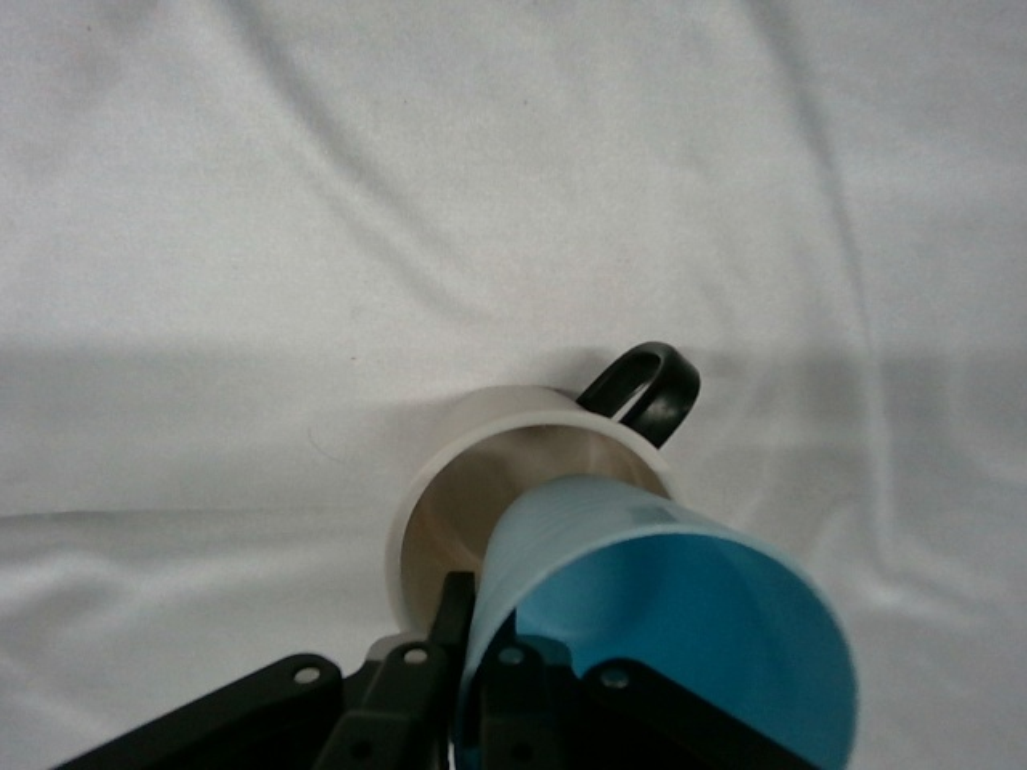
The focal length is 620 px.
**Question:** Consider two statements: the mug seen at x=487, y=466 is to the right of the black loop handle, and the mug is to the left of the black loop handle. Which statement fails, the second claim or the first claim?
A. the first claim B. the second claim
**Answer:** A.

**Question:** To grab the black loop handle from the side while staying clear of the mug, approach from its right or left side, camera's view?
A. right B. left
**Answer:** A.

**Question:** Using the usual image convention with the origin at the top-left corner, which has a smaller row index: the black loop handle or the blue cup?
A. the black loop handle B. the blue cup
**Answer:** A.

